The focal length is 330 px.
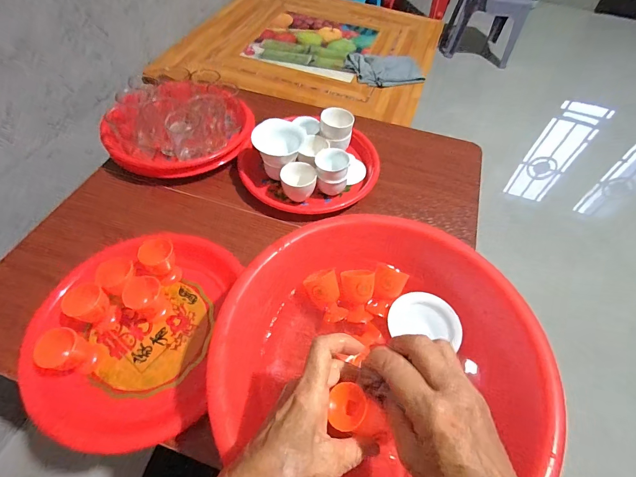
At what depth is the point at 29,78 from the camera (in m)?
0.621

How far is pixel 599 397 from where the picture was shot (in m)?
1.148

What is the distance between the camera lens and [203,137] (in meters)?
0.577

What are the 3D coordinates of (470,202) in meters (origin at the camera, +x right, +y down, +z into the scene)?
(0.262, -0.062, 0.569)

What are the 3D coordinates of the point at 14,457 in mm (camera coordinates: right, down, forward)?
(-724, 523, 789)

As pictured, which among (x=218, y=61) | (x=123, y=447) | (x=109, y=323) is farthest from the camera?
(x=218, y=61)

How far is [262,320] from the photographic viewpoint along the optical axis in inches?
14.78

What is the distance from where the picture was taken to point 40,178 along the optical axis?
2.244 feet

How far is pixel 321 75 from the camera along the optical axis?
34.13 inches

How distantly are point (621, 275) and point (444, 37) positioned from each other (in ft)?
5.209

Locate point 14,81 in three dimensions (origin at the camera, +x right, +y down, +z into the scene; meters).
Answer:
(-0.548, -0.283, 0.598)

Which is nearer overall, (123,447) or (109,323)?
(123,447)

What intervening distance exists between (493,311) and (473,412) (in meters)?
0.184

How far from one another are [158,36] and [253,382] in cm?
93.0

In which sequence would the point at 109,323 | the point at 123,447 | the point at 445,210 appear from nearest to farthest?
the point at 123,447 < the point at 109,323 < the point at 445,210

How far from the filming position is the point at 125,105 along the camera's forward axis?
553 mm

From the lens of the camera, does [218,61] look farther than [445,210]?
Yes

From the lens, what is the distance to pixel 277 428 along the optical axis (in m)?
0.228

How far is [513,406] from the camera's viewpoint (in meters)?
0.321

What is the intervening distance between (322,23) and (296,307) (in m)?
0.978

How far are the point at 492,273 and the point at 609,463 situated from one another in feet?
4.105

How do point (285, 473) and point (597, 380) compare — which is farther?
point (597, 380)

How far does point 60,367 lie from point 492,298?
0.469 m
